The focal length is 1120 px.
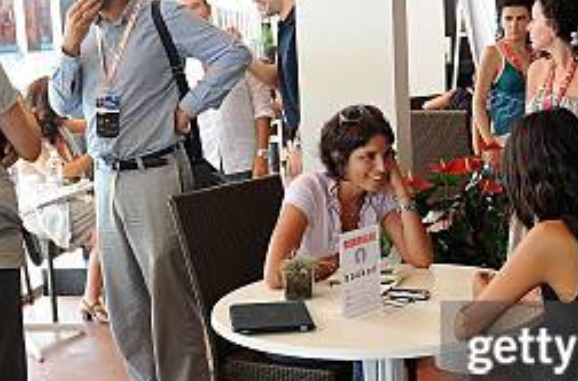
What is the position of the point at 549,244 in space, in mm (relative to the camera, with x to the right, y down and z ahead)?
(542, 112, 2324)

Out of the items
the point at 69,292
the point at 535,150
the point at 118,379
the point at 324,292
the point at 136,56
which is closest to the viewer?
the point at 535,150

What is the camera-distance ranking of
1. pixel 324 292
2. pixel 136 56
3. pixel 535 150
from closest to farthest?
pixel 535 150 → pixel 324 292 → pixel 136 56

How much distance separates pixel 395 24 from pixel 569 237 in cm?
168

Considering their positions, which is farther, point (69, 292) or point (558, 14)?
point (69, 292)

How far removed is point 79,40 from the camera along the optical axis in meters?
3.51

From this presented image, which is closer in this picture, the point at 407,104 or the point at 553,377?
the point at 553,377

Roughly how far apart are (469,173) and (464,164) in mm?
42

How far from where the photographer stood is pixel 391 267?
3.08 metres

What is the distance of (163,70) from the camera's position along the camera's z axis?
354 centimetres

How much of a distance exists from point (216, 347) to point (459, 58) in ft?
15.6

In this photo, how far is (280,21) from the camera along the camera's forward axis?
422 cm

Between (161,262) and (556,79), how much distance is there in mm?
1420

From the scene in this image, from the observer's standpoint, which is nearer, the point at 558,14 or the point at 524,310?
the point at 524,310

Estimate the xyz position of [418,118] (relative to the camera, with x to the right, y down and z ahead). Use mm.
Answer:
(631, -351, 5465)

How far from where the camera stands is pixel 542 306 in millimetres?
2388

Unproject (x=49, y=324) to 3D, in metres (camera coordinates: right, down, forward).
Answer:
(-1.11, 0.62, 5.20)

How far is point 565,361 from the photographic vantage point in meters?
2.36

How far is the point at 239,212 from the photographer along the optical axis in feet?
11.2

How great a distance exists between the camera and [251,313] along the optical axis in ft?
8.74

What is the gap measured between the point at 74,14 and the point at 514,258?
171cm

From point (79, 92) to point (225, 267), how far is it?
2.52 feet

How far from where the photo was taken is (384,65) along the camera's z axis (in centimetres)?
383
